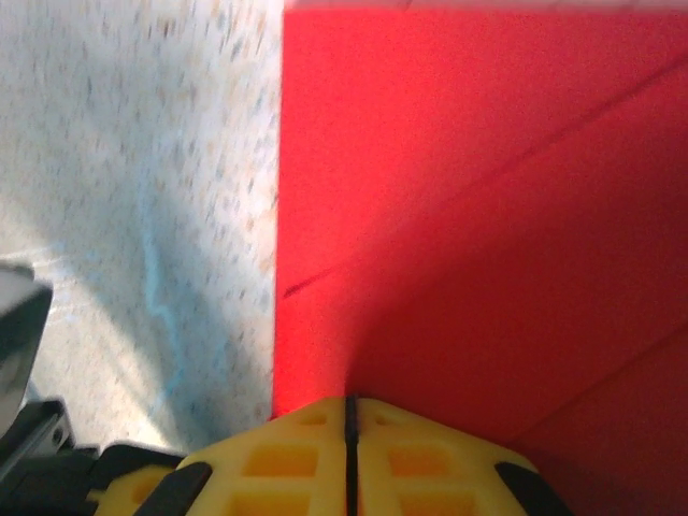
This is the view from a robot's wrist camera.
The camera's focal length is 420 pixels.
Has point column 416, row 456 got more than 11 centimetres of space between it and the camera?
No.
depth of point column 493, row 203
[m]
0.062 metres.
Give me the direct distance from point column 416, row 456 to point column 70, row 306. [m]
0.250 metres.
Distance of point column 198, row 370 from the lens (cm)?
14.7 centimetres.
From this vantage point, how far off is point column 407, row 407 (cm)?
8.3 centimetres.
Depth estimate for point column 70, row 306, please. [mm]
248 millimetres.
